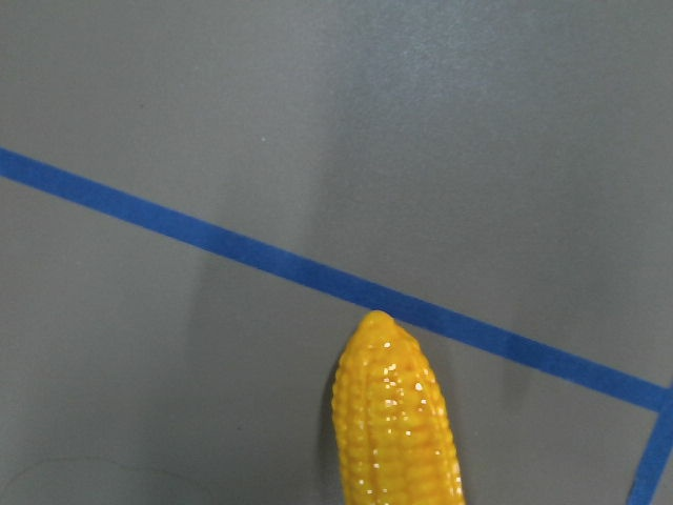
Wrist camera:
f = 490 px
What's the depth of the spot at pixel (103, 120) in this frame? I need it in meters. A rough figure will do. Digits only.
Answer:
0.17
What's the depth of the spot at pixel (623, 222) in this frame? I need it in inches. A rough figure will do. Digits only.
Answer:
7
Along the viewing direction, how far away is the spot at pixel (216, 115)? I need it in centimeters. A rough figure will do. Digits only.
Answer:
18
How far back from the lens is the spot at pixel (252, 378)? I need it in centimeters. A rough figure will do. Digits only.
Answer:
18
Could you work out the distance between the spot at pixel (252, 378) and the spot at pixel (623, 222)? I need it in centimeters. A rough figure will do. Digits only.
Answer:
15
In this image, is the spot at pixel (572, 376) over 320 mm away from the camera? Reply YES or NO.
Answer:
NO
